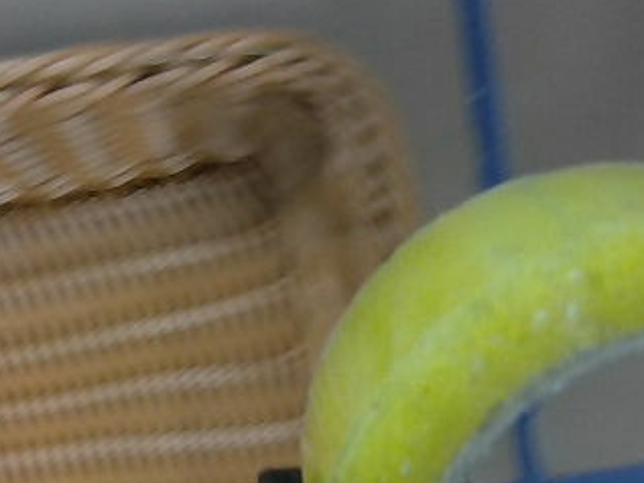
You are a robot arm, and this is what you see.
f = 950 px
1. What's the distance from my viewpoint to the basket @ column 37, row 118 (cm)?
28.0 centimetres
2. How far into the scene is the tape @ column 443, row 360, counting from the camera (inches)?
4.9 inches
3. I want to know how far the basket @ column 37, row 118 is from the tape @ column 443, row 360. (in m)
0.193 metres
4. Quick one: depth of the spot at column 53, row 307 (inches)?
12.7 inches
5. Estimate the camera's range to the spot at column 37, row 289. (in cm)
32.2 centimetres
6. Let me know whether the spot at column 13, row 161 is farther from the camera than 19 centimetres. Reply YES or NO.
YES
